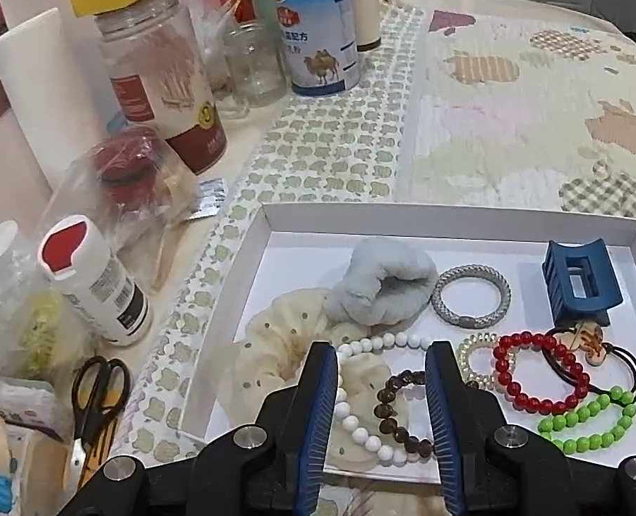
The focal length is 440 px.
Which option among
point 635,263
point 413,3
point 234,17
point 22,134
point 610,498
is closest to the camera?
point 610,498

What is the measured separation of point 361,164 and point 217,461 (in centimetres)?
39.6

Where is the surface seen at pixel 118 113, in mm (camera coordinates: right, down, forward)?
(-234, -160, 441)

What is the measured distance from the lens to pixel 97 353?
1.102 ft

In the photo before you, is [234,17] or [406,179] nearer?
[406,179]

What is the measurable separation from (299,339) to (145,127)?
279 mm

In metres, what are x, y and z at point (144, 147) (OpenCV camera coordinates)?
(-0.167, -0.102, 0.380)

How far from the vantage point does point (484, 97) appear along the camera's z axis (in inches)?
19.65

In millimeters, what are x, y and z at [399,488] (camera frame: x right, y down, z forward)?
(45, 142, 236)

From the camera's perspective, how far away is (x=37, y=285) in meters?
0.300

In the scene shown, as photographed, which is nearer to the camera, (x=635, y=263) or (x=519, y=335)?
(x=519, y=335)

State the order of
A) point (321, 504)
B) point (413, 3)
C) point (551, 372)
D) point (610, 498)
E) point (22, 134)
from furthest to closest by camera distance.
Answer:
point (413, 3), point (22, 134), point (551, 372), point (321, 504), point (610, 498)

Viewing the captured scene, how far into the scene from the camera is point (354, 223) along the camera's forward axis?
368 millimetres

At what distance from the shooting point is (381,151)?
450 mm

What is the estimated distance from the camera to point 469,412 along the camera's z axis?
0.087 meters

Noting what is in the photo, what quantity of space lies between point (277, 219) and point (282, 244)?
0.073 feet

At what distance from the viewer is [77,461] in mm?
272

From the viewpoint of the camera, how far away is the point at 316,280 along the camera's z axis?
350mm

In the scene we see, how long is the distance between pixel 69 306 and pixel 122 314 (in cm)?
4.7

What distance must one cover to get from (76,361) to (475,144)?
44.6 centimetres

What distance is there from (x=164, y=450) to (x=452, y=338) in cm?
22.0

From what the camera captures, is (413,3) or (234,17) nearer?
(234,17)

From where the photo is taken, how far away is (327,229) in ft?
1.245
